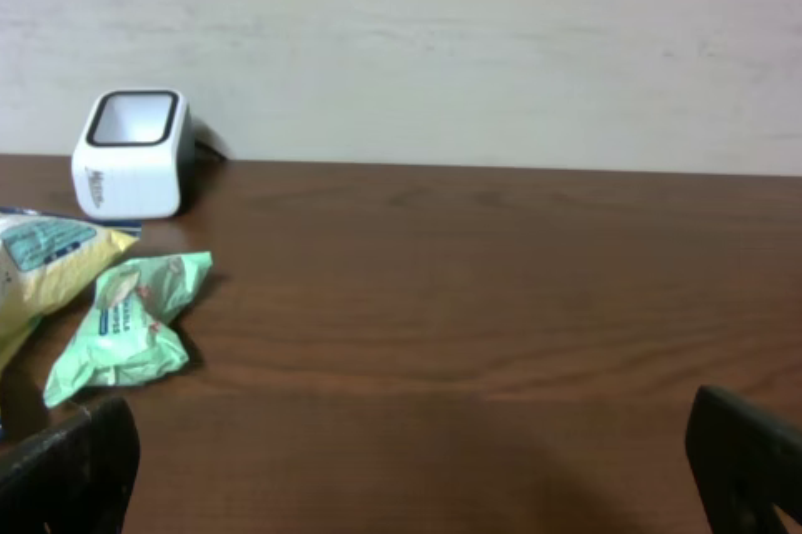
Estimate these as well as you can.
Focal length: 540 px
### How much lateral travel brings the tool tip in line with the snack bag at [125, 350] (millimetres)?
left 157mm

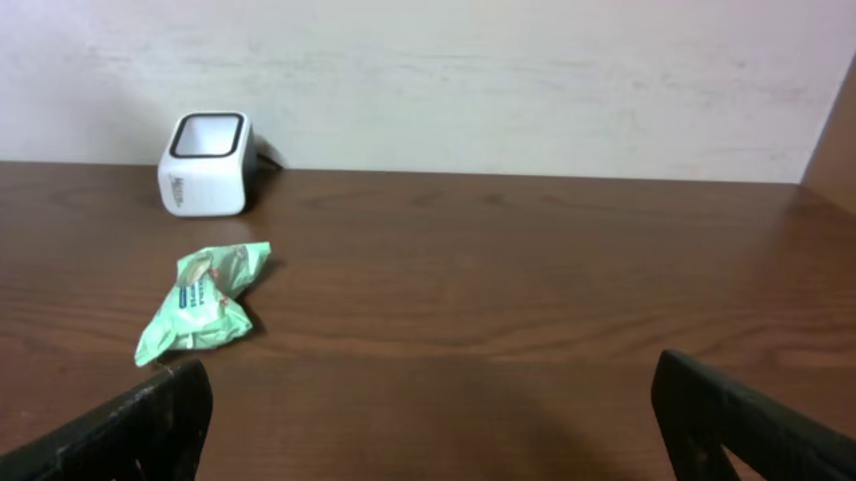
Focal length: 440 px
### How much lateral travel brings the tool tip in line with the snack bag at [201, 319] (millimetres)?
left 157mm

